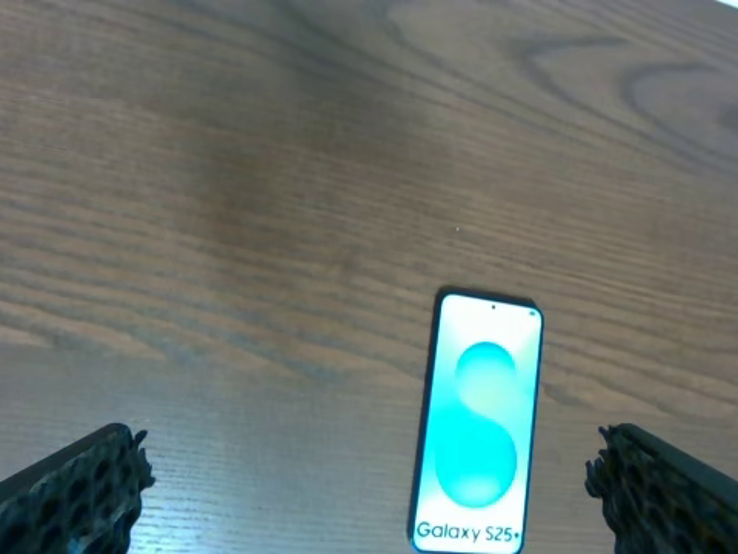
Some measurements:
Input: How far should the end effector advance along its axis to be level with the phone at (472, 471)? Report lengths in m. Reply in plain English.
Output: Projected onto the approach axis, the distance from the fingertips to the phone at (472, 471) comes to 0.151 meters.
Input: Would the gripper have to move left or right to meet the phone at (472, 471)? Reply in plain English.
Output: To grasp the phone at (472, 471), the jaws have to slide right.
